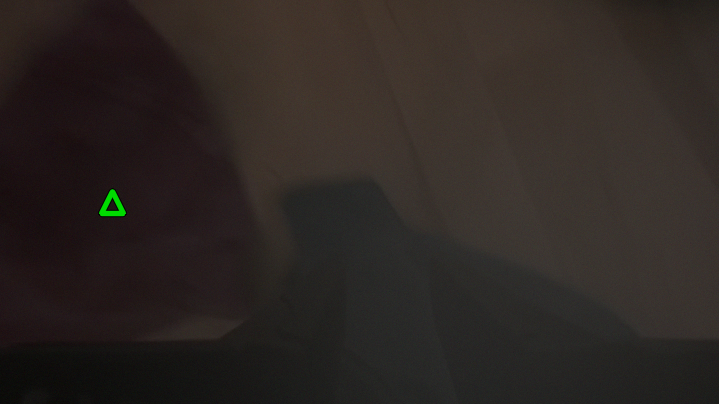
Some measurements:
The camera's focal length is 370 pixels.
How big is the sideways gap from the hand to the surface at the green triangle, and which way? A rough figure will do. About 14cm left, I think.
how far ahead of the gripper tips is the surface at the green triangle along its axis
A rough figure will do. The surface at the green triangle is 8cm ahead.
